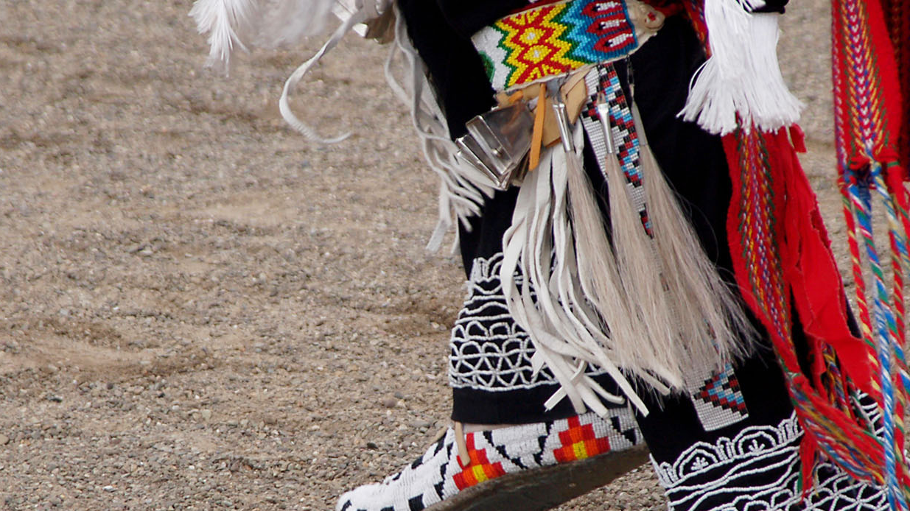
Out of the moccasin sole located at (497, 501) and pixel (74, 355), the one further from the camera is pixel (74, 355).
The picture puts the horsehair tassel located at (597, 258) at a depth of 1.2m.
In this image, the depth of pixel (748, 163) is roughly 1.2m.
